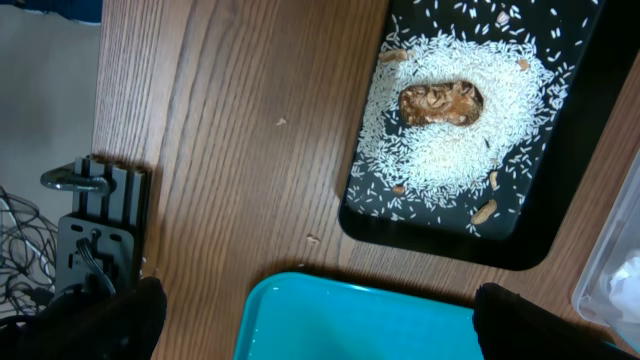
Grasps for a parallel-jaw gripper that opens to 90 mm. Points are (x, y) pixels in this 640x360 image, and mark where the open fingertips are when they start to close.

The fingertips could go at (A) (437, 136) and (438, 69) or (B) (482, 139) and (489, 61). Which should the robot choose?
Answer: A

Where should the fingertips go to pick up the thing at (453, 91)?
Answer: [[436, 140], [441, 62]]

